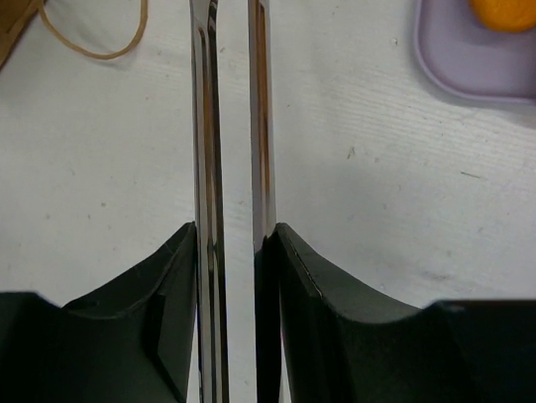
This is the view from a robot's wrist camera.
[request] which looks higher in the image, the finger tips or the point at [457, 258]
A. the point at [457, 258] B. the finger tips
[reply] B.
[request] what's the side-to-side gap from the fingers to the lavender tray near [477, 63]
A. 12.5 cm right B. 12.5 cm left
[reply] A.
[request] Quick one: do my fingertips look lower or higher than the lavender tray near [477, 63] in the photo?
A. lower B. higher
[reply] A.
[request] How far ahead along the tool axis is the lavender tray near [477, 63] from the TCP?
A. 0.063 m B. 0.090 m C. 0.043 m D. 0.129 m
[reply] B.
